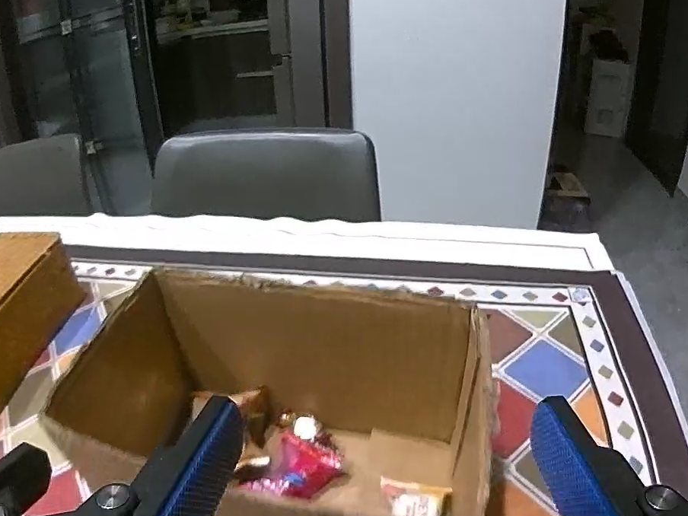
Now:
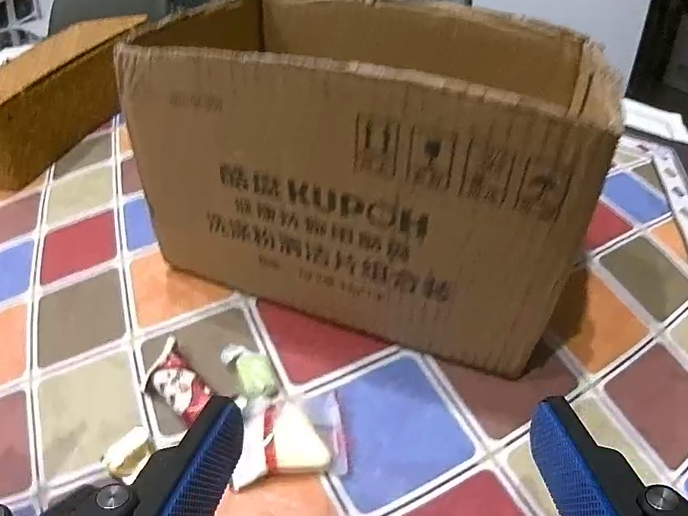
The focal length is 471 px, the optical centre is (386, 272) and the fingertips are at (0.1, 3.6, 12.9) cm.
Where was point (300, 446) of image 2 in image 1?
out of view
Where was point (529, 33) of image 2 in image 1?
[417, 306]
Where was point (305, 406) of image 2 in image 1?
out of view
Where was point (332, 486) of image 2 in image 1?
out of view
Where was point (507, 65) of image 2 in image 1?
[399, 337]
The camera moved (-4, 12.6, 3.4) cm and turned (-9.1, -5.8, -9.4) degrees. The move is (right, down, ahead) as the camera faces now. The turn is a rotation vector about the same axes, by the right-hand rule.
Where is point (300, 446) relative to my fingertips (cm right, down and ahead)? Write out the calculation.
Same point in image 1: out of view, so can't triangulate
Depth by eye ≈ 20.4 cm
Right of the camera ≈ -4.0 cm
Down from the camera ≈ 8.0 cm
Offset = (right, down, depth) - fingertips = (-4.0, 8.0, 20.4) - (0.1, 3.6, 12.9) = (-4.1, 4.4, 7.5) cm
Between the fingers? no
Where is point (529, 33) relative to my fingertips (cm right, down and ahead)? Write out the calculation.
Same point in image 1: (417, 306)
Lens distortion: too large to triangulate
Depth by eye ≈ 25.0 cm
Right of the camera ≈ 8.6 cm
Down from the camera ≈ -14.5 cm
Offset = (right, down, depth) - fingertips = (8.6, -14.5, 25.0) - (0.1, 3.6, 12.9) = (8.5, -18.1, 12.1) cm
Between the fingers? no
